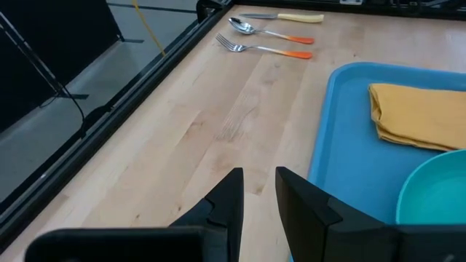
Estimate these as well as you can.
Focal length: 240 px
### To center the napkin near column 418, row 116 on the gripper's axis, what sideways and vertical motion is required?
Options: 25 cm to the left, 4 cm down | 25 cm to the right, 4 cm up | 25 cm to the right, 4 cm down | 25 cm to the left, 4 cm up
25 cm to the right, 4 cm down

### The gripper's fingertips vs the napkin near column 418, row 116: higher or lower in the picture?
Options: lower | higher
lower

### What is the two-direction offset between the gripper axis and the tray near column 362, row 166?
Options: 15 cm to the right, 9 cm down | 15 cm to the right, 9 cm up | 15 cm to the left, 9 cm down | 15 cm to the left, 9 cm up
15 cm to the right, 9 cm down

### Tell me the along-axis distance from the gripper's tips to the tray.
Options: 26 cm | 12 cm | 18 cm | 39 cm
18 cm

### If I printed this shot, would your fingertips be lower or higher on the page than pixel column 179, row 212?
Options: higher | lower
higher

